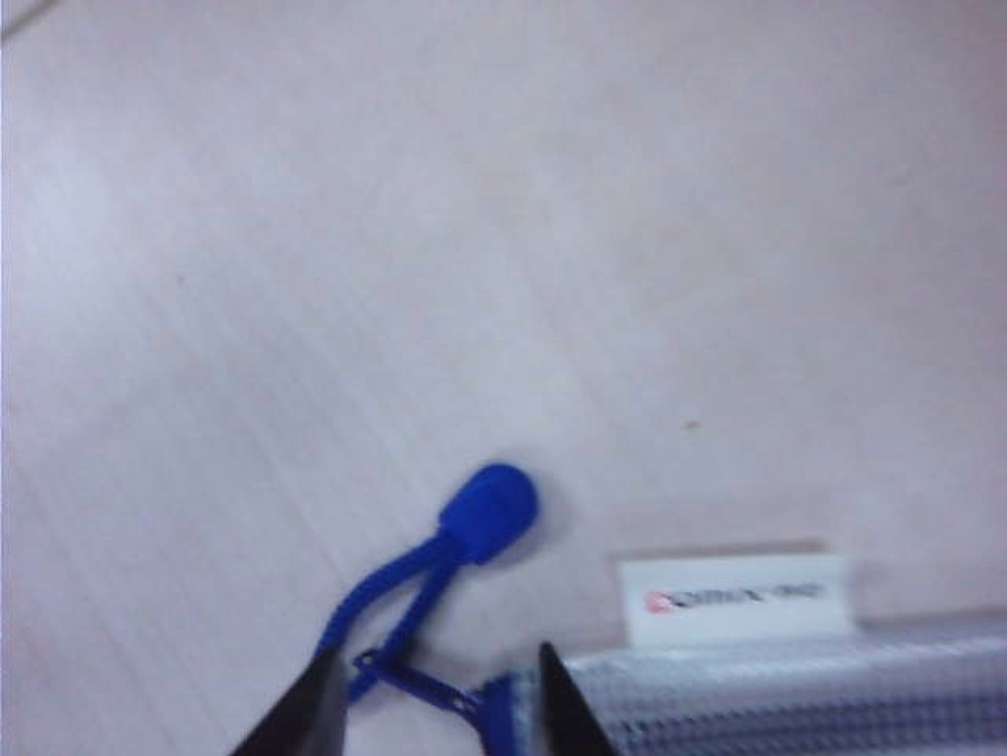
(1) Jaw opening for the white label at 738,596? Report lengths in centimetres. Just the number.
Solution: 1.6
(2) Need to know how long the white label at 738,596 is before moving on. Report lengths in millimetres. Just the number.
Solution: 41
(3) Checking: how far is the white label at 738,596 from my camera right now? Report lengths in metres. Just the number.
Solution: 0.133
